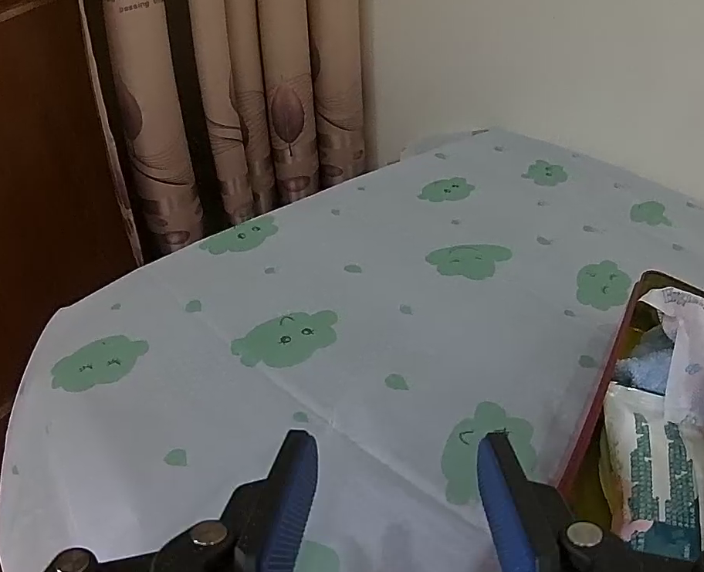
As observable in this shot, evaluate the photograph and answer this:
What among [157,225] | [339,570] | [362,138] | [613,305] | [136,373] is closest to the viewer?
[339,570]

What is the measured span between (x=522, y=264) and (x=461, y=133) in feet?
1.183

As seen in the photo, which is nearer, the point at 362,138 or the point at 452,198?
the point at 452,198

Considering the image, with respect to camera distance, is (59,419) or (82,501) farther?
(59,419)

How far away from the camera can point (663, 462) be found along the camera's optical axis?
0.146 m

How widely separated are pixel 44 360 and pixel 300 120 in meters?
0.515

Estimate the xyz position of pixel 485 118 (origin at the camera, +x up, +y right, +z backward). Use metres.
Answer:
(0.229, 0.177, -0.598)

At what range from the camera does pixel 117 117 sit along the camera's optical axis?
522 millimetres

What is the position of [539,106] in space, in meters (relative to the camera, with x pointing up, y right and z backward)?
(0.228, 0.229, -0.533)

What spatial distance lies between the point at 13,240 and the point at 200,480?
1.559 feet

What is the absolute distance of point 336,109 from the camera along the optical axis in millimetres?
704

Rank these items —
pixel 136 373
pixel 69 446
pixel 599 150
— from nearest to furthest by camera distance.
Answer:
1. pixel 69 446
2. pixel 136 373
3. pixel 599 150

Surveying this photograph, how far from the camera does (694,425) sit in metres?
0.155

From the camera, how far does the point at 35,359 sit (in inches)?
11.07

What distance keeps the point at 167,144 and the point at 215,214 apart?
15.1 centimetres

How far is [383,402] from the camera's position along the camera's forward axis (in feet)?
0.813

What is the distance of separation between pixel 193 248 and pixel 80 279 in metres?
0.301

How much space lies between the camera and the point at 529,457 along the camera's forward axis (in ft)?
0.692

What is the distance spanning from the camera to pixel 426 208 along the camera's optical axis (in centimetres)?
41.3

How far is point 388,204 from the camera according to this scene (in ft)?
1.382

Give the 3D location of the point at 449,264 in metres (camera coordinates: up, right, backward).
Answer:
(0.016, 0.071, -0.343)

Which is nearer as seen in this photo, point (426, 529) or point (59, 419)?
point (426, 529)

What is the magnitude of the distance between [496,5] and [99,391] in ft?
1.921
